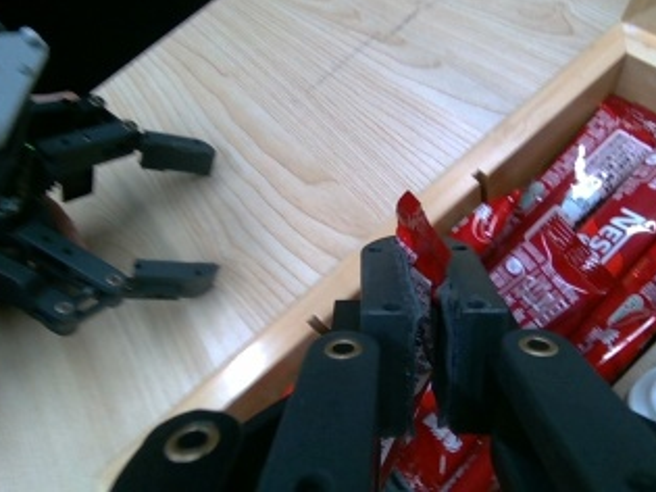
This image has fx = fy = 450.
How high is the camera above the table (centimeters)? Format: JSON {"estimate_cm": 19.8}
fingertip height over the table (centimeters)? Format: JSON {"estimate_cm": 9.6}
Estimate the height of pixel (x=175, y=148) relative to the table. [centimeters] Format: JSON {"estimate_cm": 2.7}
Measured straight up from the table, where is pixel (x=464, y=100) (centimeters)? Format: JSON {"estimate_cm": 0.0}
